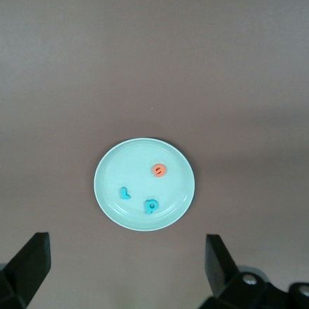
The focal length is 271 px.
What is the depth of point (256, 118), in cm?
51.5
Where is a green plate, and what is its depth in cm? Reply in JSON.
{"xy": [122, 166], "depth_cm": 54.5}
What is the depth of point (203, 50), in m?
0.48
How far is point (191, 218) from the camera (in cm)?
57.5
